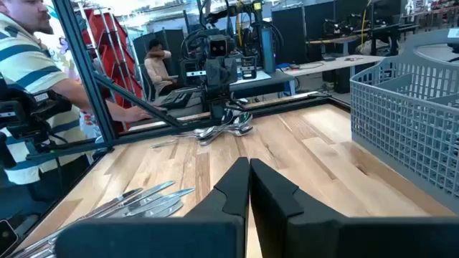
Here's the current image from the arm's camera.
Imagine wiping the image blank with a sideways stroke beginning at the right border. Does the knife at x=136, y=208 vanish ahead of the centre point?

No

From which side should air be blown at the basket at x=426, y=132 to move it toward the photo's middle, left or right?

Right

